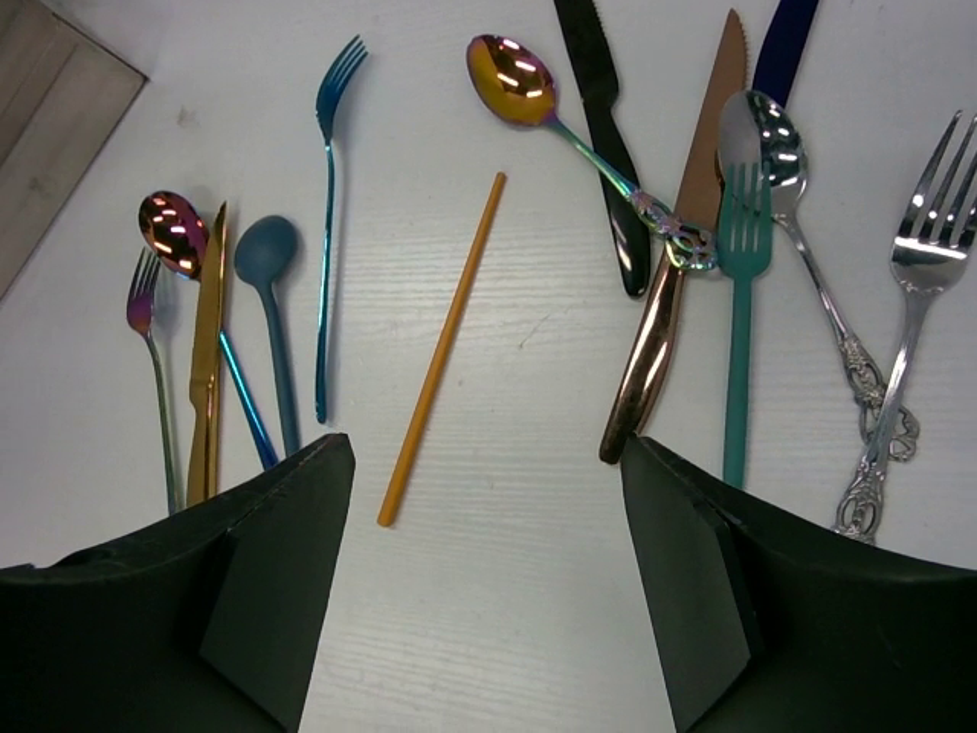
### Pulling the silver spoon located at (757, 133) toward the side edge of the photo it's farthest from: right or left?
left

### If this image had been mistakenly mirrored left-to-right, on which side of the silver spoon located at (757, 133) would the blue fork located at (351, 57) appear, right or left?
right

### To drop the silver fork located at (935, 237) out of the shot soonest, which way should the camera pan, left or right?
left

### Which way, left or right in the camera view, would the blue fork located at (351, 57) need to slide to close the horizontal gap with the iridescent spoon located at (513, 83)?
right

